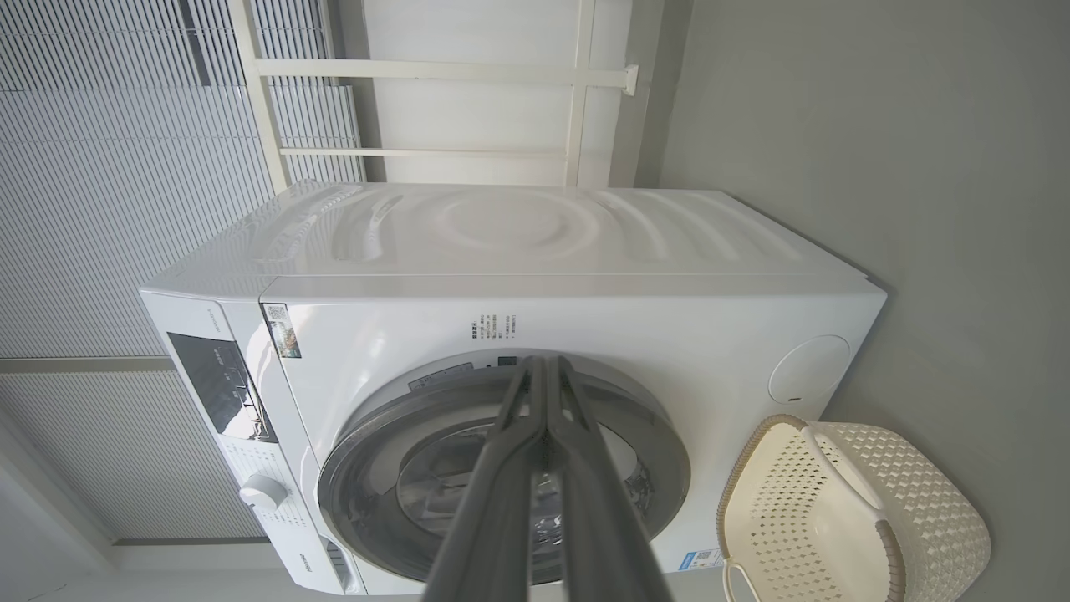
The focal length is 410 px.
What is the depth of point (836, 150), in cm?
57.0
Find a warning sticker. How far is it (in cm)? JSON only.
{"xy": [496, 324], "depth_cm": 44.7}
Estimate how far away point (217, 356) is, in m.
0.457
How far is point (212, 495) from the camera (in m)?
2.068
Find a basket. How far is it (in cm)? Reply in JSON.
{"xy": [848, 525], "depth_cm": 56.9}
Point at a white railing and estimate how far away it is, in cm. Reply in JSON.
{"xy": [578, 76], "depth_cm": 117.2}
